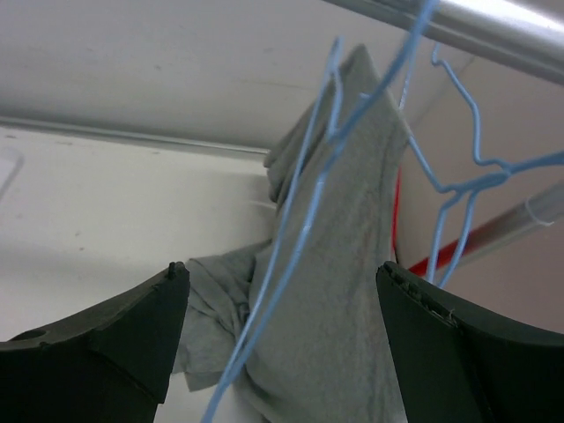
Is the separation between the grey garment @ <320, 366> and the tool tip below 60 cm? (Y/N)
Y
